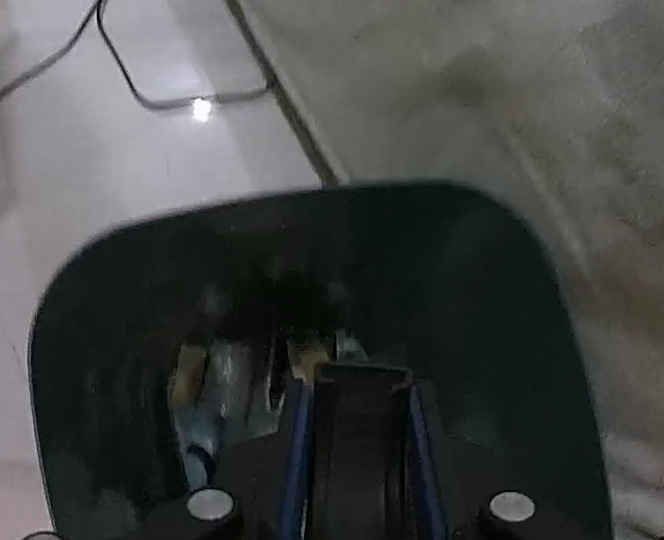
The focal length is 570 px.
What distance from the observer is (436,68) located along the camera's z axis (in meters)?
0.249

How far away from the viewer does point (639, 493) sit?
225mm

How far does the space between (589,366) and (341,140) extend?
226 mm

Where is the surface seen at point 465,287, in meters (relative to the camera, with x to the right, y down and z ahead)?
(0.069, 0.009, 0.289)

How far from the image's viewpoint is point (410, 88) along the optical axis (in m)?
0.275

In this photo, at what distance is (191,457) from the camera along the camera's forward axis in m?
0.432

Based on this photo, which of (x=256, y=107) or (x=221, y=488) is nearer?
(x=221, y=488)

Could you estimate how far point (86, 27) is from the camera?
1.730ft

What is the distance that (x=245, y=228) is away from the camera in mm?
235

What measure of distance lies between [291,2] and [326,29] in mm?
52

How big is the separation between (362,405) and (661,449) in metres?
0.176

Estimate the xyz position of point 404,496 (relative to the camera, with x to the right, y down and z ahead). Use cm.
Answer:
(1.3, 4.2, 9.8)

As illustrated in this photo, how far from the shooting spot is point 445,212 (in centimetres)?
24.5

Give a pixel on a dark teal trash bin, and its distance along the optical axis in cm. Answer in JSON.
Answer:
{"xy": [501, 289], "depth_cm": 26.3}

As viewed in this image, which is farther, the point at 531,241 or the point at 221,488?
the point at 531,241

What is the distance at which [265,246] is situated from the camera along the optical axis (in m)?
0.261

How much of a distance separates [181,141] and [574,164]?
399 mm

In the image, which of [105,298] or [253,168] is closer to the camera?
[105,298]
